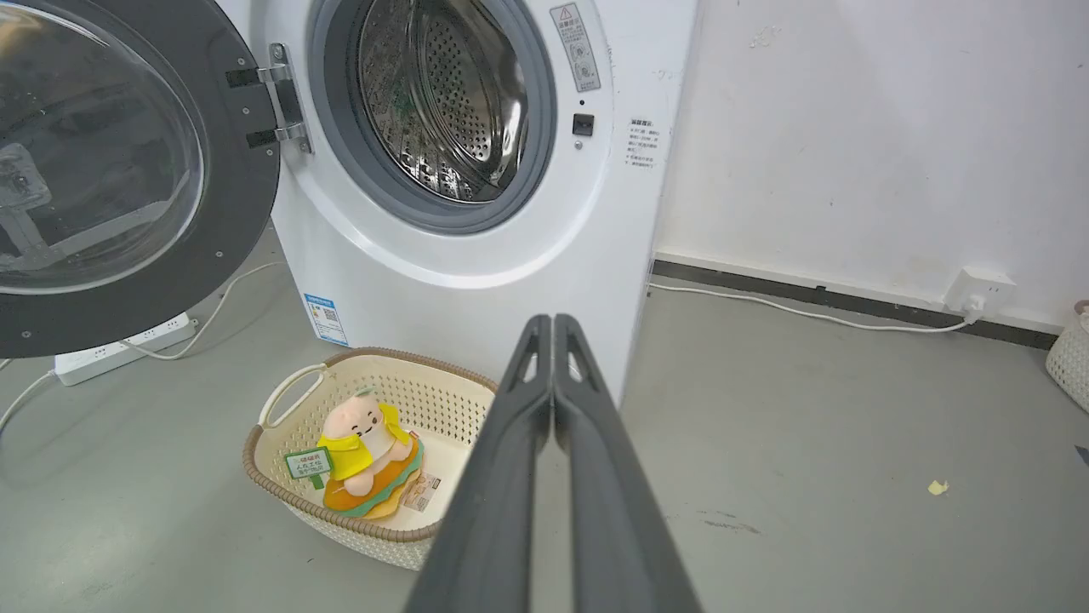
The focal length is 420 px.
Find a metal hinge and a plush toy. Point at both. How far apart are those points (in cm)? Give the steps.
Metal hinge: at (277, 75), depth ~ 53.2 cm
Plush toy: at (376, 452), depth ~ 53.7 cm
Offset in the image plane ~ 50.8 cm
Depth offset = 53.7 - 53.2 = 0.5 cm
Straight-line distance = sqrt(offset in the image plane**2 + depth offset**2) = sqrt(50.8**2 + 0.5**2) = 50.8 cm
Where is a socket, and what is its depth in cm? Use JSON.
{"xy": [984, 283], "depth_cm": 82.6}
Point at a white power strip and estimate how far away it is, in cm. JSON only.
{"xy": [81, 364], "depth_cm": 76.0}
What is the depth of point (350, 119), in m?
0.584
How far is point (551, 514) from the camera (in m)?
0.566
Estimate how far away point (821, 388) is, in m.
0.792
